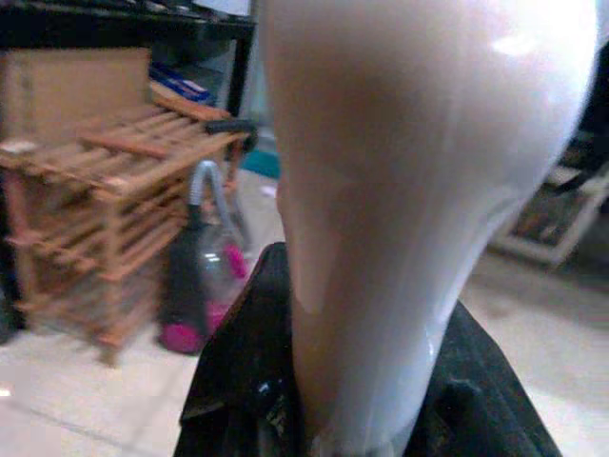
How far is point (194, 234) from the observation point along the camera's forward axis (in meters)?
0.849

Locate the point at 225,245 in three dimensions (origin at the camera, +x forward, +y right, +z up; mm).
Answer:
(883, -187, -39)

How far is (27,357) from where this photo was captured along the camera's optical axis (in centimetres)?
80.5

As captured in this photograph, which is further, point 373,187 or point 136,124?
point 136,124

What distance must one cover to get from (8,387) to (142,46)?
31.69 inches

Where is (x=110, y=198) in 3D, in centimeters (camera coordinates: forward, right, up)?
(63.4, -32.3, 4.8)

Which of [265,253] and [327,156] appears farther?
[265,253]

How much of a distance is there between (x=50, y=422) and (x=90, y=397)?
0.073 metres

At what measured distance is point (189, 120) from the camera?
0.995m

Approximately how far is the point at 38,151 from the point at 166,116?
1.137 ft

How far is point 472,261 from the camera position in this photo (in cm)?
6.1

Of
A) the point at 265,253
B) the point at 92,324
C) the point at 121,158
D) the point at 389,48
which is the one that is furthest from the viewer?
the point at 92,324

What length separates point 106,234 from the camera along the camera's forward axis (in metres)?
0.677

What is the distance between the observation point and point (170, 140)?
2.826 ft

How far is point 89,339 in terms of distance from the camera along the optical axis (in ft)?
2.874

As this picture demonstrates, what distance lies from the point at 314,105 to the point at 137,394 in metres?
0.901

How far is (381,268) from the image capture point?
2.21 inches

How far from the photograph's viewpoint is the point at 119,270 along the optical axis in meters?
0.728

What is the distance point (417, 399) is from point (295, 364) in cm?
1.9

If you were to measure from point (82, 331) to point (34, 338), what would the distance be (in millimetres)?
91

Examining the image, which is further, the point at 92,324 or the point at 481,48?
the point at 92,324

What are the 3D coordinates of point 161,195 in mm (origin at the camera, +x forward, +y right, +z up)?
(982, -371, 82)

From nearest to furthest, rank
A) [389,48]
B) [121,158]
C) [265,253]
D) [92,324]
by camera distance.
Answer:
1. [389,48]
2. [265,253]
3. [121,158]
4. [92,324]
